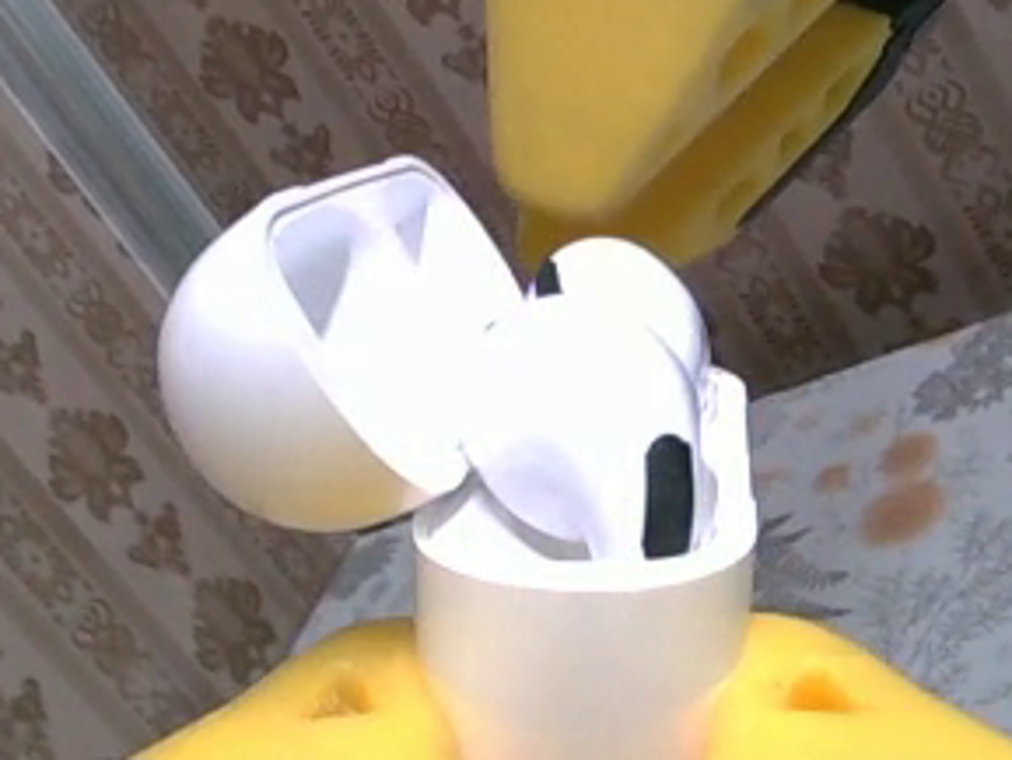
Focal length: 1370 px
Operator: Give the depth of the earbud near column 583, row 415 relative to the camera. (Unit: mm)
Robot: About 82 mm.
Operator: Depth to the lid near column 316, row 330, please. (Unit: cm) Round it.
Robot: 8 cm from the camera.
